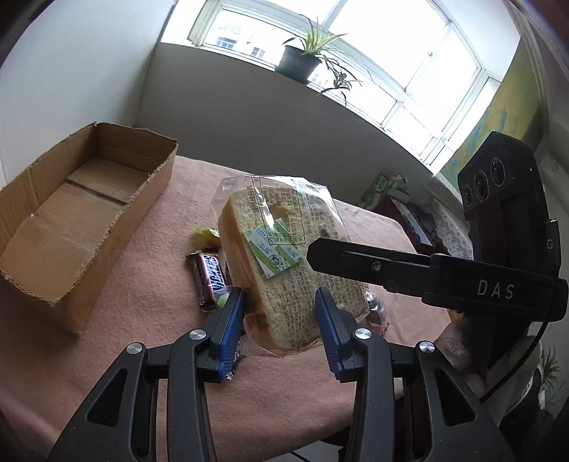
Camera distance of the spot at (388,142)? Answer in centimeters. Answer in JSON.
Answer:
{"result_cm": 87.8}
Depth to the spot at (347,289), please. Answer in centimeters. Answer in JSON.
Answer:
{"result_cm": 13.6}
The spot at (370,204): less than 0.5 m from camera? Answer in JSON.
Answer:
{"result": false}
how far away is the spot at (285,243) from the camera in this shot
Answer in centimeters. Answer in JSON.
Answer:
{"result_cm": 12.7}
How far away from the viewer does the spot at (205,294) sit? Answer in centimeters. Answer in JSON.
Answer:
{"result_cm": 18.6}
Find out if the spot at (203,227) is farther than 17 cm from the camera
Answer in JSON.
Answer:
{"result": true}
